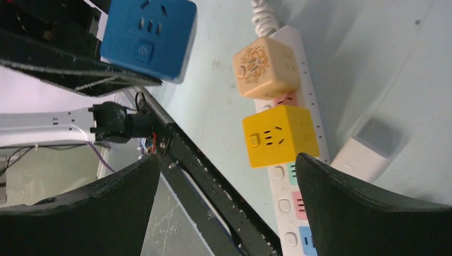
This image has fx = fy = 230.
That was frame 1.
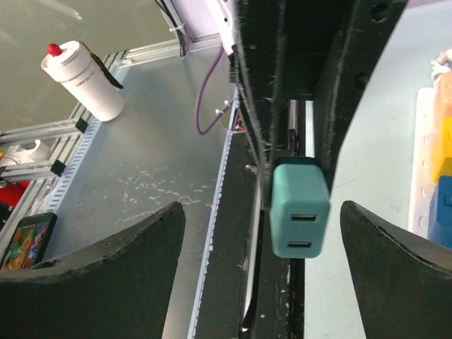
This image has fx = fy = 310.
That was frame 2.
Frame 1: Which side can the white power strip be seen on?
Right
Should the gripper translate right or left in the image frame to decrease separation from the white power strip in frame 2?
Right
